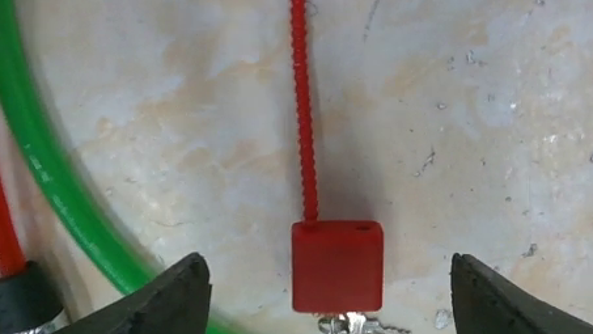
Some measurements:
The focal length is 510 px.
Input: Advance the TCP 2 inches along its approach direction: would it remain short of the red lock seen at x=338, y=254?
Output: No.
Input: Verify: TCP axis passes within 2 inches of the red lock seen at x=338, y=254.
Output: Yes.
